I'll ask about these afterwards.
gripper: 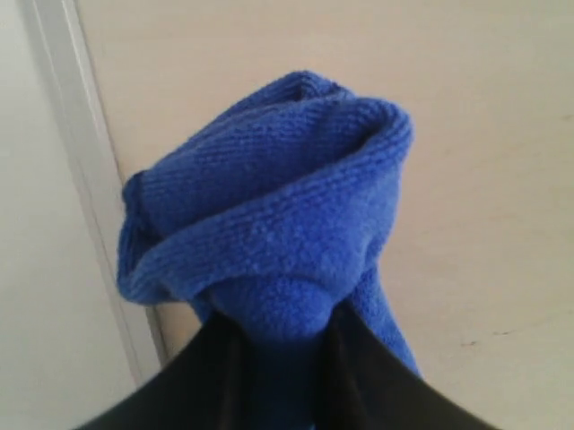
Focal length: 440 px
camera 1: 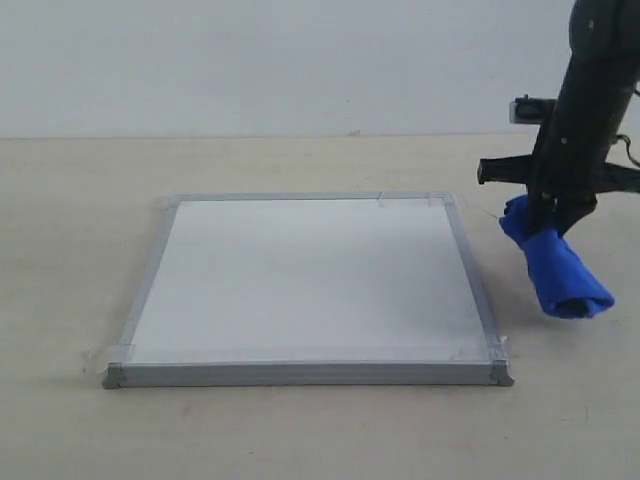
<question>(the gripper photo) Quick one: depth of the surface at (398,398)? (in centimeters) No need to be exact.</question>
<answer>7 centimetres</answer>
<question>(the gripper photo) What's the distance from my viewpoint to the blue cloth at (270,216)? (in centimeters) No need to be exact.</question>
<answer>8 centimetres</answer>
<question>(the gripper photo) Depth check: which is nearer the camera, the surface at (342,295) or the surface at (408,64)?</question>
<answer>the surface at (342,295)</answer>
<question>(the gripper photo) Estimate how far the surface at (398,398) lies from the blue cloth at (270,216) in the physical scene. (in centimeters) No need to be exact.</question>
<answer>4 centimetres</answer>
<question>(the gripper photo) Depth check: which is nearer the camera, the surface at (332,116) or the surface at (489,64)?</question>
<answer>the surface at (332,116)</answer>
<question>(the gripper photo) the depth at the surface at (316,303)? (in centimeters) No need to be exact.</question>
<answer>8 centimetres</answer>
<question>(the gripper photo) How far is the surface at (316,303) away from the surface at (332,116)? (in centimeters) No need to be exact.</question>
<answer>4 centimetres</answer>
